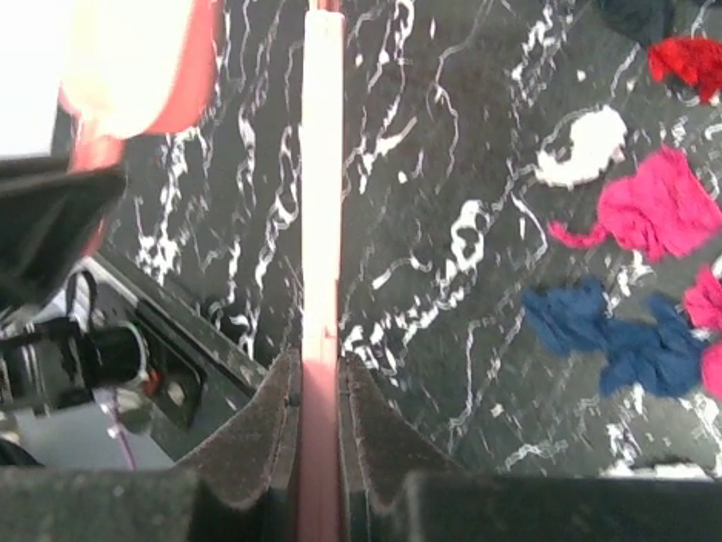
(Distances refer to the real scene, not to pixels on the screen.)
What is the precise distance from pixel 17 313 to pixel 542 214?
0.946ft

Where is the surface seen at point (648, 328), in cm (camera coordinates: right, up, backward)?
(15.0, -3.0, -32.1)

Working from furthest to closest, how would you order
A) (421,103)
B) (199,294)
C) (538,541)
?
1. (199,294)
2. (421,103)
3. (538,541)

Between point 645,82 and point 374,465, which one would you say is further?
point 645,82

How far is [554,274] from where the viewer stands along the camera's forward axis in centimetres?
35.5

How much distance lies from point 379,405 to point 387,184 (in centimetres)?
32.4

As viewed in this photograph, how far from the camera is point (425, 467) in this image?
7.9cm

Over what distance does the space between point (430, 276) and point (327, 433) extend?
0.317 meters

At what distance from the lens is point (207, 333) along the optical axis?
55.0 centimetres

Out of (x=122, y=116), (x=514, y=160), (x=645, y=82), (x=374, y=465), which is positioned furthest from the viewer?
(x=514, y=160)

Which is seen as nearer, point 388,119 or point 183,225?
point 388,119

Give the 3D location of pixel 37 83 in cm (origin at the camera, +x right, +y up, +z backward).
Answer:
(-38.1, 22.0, -69.2)

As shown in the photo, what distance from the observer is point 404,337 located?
42.0 cm

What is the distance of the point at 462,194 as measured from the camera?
0.386 meters

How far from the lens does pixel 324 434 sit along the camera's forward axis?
0.302ft

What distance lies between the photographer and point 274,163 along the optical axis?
0.483m

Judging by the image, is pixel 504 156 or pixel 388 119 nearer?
pixel 504 156

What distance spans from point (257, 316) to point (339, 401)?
15.95 inches

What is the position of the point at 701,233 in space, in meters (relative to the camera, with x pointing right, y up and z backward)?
(0.168, 0.018, -0.306)

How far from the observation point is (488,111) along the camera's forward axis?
372mm

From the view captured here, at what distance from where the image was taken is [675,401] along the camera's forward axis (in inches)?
12.63

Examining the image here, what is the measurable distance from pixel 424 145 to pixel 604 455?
0.711 ft

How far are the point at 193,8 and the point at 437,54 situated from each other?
0.175 m
